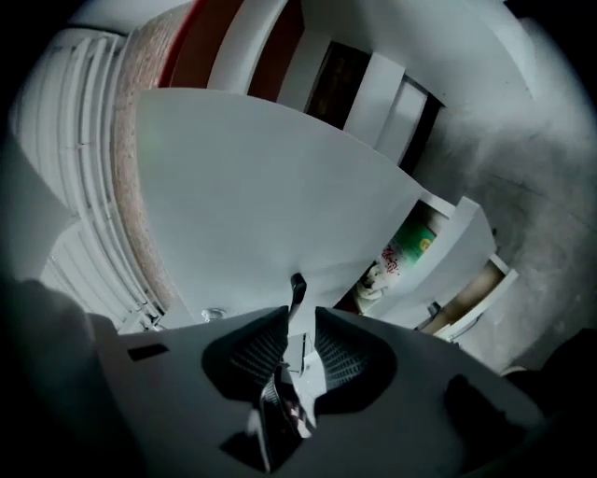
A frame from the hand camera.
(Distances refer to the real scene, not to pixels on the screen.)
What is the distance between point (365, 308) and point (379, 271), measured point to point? roughly 0.098 metres
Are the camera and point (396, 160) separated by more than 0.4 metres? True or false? true
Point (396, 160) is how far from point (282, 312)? roughly 0.807 metres
